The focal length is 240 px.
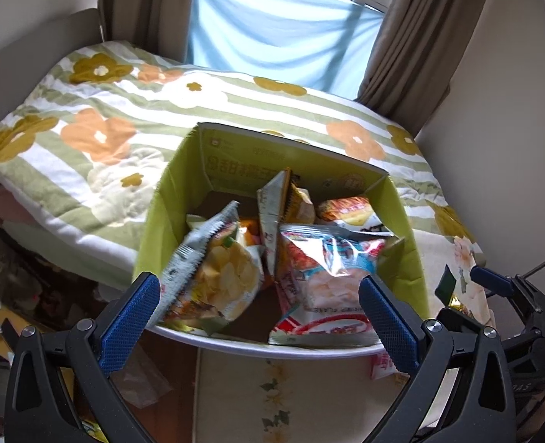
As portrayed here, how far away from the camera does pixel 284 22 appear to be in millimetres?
991

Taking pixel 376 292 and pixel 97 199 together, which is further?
pixel 97 199

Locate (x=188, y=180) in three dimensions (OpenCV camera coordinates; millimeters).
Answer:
(-111, -54, 297)

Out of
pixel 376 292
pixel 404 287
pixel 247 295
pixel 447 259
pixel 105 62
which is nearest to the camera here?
pixel 376 292

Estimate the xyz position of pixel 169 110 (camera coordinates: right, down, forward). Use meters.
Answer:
(-0.379, -0.408, 0.748)

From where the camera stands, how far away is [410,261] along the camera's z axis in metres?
0.274

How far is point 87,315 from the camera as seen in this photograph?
67.7cm

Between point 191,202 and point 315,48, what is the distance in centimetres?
133.7

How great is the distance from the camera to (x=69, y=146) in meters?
0.447

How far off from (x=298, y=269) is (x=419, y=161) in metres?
1.137

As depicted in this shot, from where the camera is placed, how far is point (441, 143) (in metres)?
1.093

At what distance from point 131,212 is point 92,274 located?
264mm

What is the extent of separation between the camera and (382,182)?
1.151 ft

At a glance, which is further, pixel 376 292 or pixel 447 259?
pixel 447 259

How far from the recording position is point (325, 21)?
3.198 feet

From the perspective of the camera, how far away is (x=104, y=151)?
1.800 feet

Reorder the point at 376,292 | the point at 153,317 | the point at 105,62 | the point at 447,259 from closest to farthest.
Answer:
the point at 376,292, the point at 153,317, the point at 447,259, the point at 105,62

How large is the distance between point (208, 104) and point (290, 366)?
2.926ft

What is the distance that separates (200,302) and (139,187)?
0.485 m

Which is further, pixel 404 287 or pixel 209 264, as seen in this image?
pixel 404 287

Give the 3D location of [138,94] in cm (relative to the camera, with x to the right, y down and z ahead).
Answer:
(-53.4, -50.6, 73.8)

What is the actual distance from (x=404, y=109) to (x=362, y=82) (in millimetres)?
343

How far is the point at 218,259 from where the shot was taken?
17.5 centimetres
